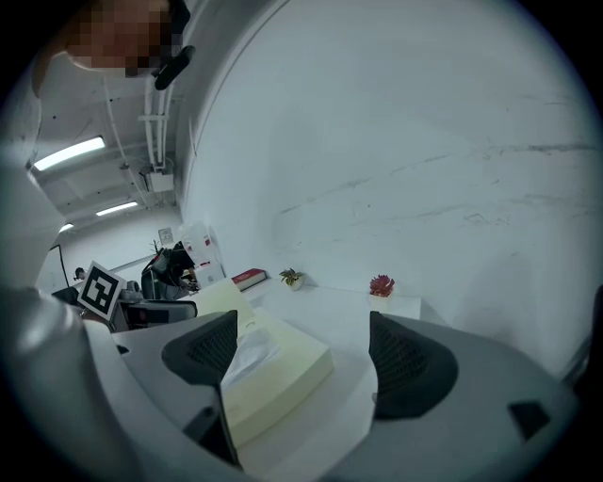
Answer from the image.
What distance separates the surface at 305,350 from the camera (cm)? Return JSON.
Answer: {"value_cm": 18.7}
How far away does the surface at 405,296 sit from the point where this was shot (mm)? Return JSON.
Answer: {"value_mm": 306}
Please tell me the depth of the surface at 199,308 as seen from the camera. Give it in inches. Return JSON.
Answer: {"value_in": 15.3}
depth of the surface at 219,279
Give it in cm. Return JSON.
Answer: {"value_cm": 135.6}
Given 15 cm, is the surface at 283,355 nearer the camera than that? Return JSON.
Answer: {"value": false}
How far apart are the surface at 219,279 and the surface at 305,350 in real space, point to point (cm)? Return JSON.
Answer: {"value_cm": 148.3}
